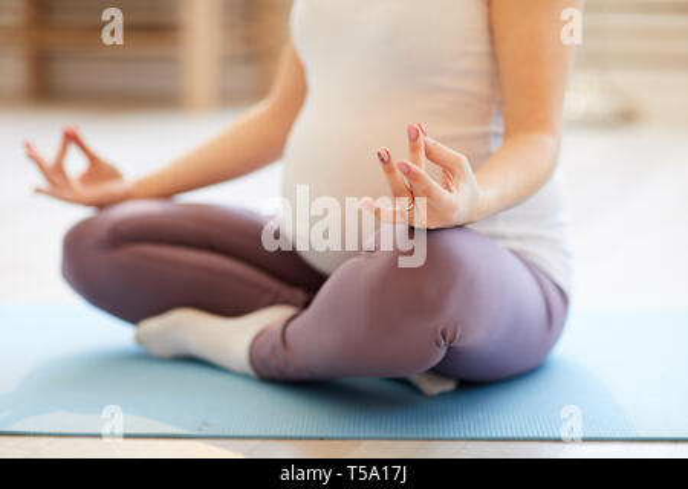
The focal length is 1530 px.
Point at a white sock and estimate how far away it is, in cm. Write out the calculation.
Position in the image: (208, 335)
Endpoints: (136, 338), (297, 309)
Size in the image = √((297 - 136)² + (338 - 309)²) = 164 px
Real size ≈ 21.0 cm
Depth = focal length × real size / size in the image = 1530 × 21.0 / 164 = 195.9 cm
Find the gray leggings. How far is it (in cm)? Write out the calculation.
Position in the image: (338, 310)
Endpoints: (68, 251), (558, 333)
Size in the image = √((558 - 68)² + (333 - 251)²) = 497 px
Real size ≈ 59.1 cm
Depth = focal length × real size / size in the image = 1530 × 59.1 / 497 = 181.9 cm
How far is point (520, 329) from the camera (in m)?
1.801
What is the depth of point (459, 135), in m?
1.805
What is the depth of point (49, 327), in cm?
216.0
